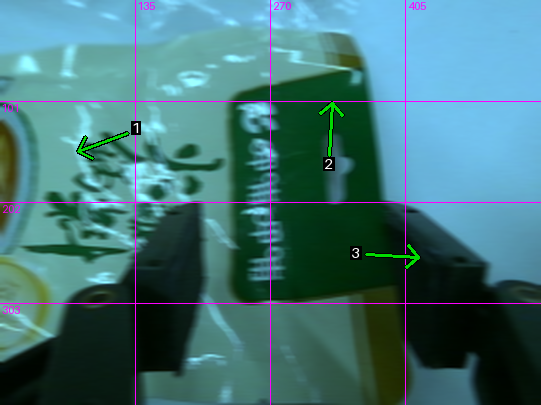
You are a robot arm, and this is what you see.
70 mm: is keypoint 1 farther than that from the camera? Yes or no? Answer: yes
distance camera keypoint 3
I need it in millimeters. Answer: ~75 mm
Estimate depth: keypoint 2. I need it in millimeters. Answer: ~120 mm
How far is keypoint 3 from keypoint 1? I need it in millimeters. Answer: ~111 mm
